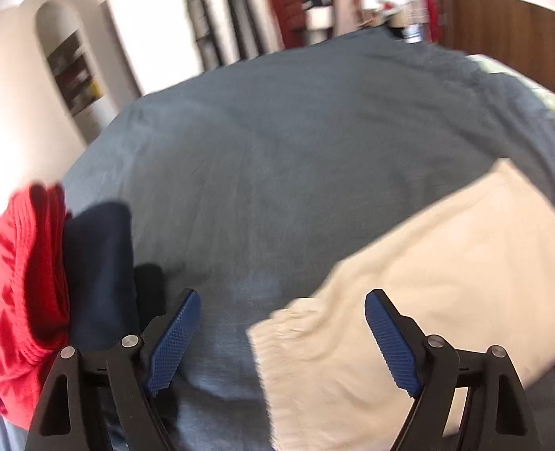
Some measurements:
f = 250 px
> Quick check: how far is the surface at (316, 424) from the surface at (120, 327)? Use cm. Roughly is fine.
13 cm
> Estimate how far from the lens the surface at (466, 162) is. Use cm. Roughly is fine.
27 cm
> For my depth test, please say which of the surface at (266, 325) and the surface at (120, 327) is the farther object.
the surface at (266, 325)
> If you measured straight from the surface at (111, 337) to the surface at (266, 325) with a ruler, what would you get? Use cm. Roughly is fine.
12 cm
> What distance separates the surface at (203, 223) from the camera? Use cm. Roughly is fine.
29 cm
